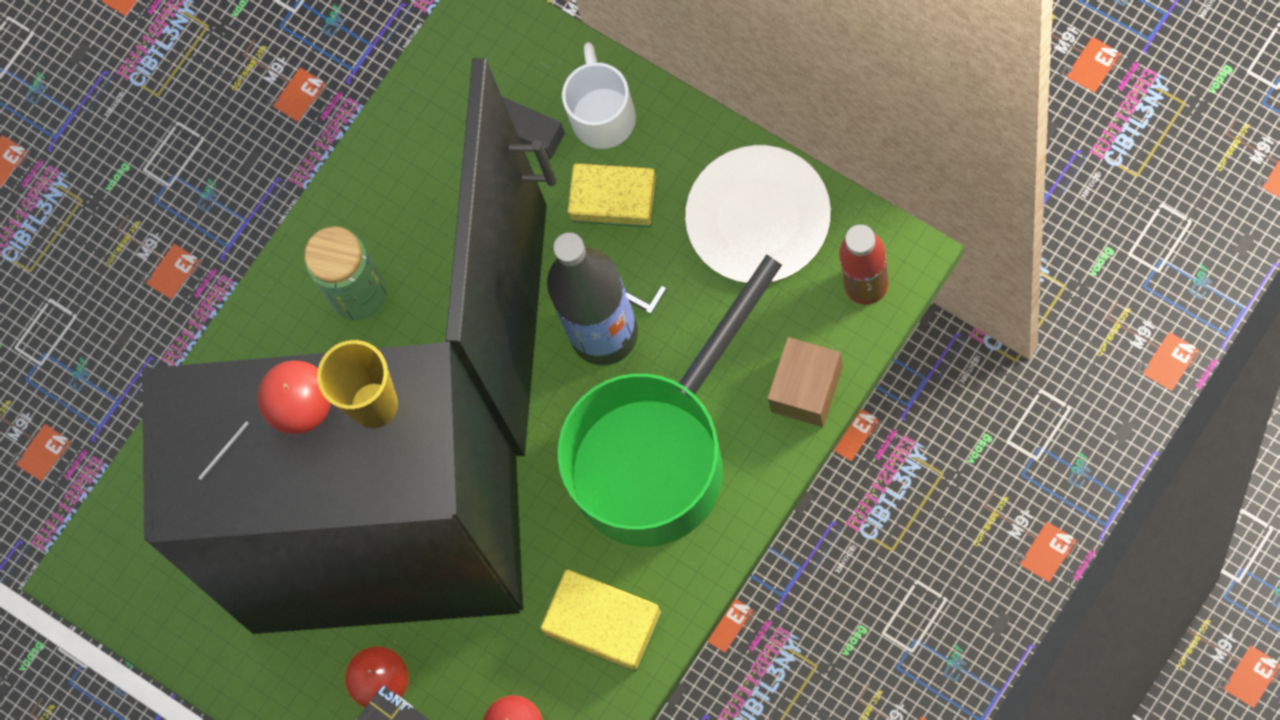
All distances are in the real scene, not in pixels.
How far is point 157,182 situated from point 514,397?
1281 millimetres

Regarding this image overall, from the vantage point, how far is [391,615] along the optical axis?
3381 mm

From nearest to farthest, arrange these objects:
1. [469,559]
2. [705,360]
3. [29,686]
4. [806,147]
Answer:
[469,559] → [705,360] → [806,147] → [29,686]

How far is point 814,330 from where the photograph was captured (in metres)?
3.462

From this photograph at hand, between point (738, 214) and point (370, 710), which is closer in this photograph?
point (370, 710)

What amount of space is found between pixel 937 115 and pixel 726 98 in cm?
50.8

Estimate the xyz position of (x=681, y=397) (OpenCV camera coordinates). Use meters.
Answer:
(0.045, 0.040, 3.399)

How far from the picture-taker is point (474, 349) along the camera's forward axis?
3115 millimetres

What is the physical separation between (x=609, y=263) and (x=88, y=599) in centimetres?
69.6

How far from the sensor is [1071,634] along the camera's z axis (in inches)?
107.73

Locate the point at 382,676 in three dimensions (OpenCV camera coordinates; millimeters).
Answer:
(-272, 334, 3343)

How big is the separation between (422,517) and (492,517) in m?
0.248

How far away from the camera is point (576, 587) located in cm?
337.1

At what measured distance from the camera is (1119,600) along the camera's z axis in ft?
9.726

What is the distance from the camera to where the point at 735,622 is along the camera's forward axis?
421.9 centimetres

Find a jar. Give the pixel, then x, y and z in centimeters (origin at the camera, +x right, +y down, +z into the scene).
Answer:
(345,273), at (-31.4, -9.2, 338.3)

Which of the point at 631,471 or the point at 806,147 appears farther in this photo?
the point at 806,147

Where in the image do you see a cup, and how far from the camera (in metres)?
(358, 383), 3.014 metres

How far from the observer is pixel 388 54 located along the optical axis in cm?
450.3
